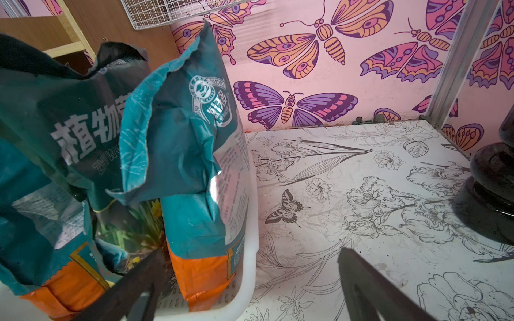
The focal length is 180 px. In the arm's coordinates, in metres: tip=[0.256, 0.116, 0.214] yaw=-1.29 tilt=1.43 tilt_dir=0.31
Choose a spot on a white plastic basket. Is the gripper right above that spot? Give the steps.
White plastic basket: pixel (250, 250)
Spot straight below the gripper: below the image
Error right in the image ~ -0.023 m
Error up in the image ~ 0.063 m
Image right, in the arm's axes = (cos(yaw), sin(yaw)) = (cos(-1.29), sin(-1.29)) = (0.277, -0.961)
Image up, in the arm's axes = (-sin(yaw), cos(yaw)) = (0.961, 0.277)
Move = error right * image right + error up * image up = -0.023 * (0.277, -0.961) + 0.063 * (0.961, 0.277) = (0.054, 0.040) m
Target = tip + move = (0.256, 0.116) + (0.054, 0.040) = (0.310, 0.156) m
Length of the move = sqrt(0.054**2 + 0.040**2) = 0.067 m
Lined up (within 0.02 m)? 0.067 >= 0.02, so no
